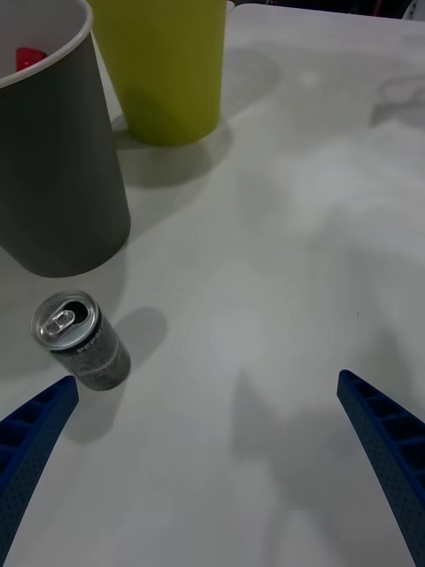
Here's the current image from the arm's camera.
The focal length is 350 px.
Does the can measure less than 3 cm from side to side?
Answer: No
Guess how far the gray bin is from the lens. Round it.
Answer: Somewhere near 30 cm.
